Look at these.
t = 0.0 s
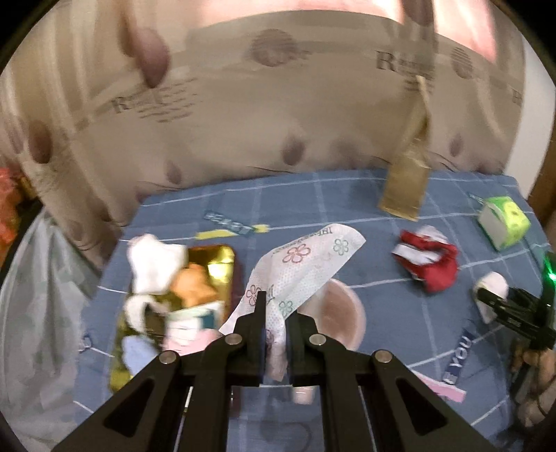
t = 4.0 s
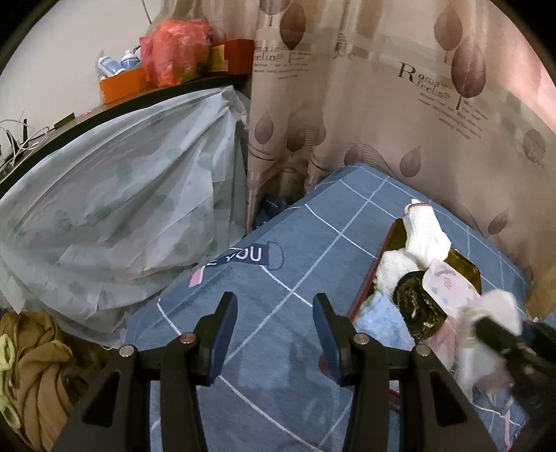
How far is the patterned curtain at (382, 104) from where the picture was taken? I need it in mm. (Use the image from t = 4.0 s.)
375 millimetres.
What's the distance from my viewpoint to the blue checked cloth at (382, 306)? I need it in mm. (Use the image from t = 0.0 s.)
250 millimetres.
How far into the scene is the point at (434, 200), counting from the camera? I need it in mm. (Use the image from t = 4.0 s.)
414 millimetres.
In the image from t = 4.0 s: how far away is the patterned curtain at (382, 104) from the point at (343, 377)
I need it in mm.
531 millimetres.
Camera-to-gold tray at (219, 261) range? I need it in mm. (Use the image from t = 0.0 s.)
306 millimetres.
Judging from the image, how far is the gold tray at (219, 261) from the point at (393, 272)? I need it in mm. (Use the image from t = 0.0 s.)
260 millimetres.
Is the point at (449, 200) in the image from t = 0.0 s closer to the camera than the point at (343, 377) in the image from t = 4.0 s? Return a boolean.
False
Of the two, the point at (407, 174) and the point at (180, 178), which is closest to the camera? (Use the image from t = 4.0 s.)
The point at (407, 174).
